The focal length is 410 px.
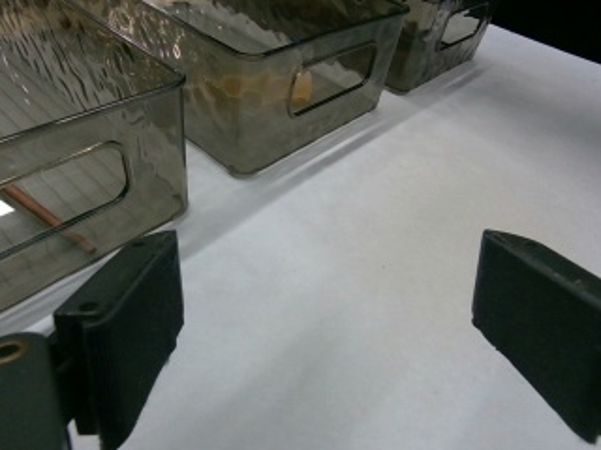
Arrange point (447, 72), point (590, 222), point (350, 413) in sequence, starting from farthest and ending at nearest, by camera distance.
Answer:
1. point (447, 72)
2. point (590, 222)
3. point (350, 413)

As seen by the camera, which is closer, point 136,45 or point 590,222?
point 136,45

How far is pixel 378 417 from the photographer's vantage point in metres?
0.159

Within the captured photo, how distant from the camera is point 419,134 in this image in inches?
12.33

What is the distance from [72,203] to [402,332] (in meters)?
0.178

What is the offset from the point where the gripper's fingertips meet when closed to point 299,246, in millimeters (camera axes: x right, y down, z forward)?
(-9, 4, 102)

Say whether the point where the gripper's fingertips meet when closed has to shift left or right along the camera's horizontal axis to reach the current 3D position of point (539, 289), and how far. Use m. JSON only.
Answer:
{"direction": "right", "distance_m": 0.038}

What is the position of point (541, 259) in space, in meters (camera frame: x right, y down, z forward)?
(0.048, 0.007, 0.081)

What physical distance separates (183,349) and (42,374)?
116 millimetres

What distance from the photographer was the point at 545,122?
0.358m

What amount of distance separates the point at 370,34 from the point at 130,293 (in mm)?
240

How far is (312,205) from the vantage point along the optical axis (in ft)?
0.787

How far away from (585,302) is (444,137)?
264 millimetres

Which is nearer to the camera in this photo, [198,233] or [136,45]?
[136,45]

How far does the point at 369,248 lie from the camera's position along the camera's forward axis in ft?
0.729

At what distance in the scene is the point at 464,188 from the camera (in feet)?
0.896

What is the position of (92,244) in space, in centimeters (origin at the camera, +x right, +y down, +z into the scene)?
(-9.3, 0.9, 18.0)

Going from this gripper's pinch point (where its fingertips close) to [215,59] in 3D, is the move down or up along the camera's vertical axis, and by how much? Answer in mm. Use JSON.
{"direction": "up", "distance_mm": 91}

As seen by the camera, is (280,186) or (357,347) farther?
(280,186)

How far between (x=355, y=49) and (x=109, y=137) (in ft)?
0.540

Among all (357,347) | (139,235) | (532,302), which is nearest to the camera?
(532,302)

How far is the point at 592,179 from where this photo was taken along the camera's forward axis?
304 millimetres

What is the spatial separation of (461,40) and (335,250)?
0.276 m

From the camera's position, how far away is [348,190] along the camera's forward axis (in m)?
0.254

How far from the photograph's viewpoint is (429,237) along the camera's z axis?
0.234m

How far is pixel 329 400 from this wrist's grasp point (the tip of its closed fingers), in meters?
0.078

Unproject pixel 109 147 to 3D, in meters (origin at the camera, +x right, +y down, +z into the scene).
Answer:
(-0.074, -0.030, 0.158)
